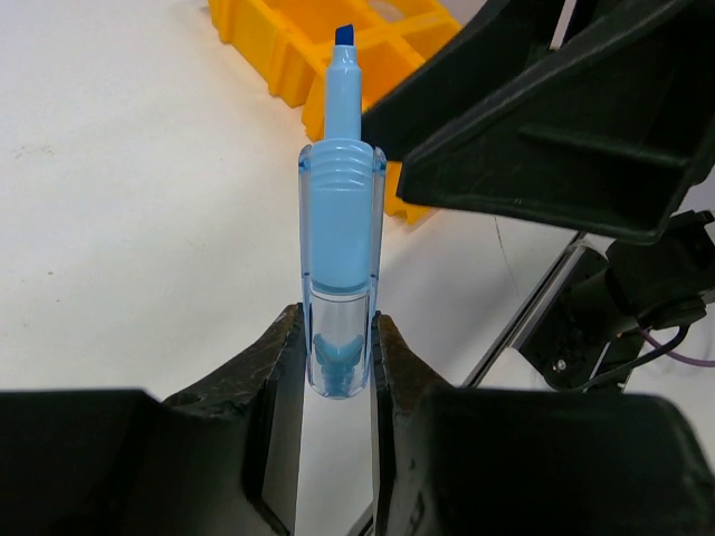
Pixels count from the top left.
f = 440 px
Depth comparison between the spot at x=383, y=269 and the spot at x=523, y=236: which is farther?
the spot at x=523, y=236
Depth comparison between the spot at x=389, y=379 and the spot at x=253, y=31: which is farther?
the spot at x=253, y=31
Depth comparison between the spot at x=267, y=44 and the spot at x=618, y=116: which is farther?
the spot at x=267, y=44
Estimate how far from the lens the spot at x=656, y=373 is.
approx. 488 mm
